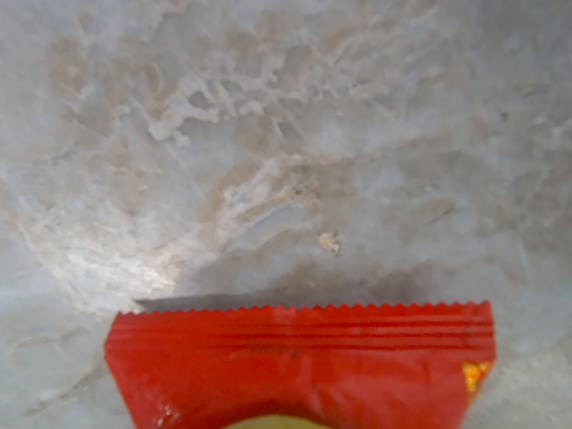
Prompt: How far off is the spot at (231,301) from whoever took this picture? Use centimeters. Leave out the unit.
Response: 8.7

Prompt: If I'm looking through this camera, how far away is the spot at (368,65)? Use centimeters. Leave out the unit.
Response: 7.9

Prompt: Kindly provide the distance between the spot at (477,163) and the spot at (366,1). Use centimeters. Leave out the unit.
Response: 4.1

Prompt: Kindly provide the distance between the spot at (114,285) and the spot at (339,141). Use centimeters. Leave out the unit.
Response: 6.4

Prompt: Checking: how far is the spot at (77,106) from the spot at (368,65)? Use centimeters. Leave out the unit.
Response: 6.4

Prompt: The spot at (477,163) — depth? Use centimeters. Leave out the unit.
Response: 8.2

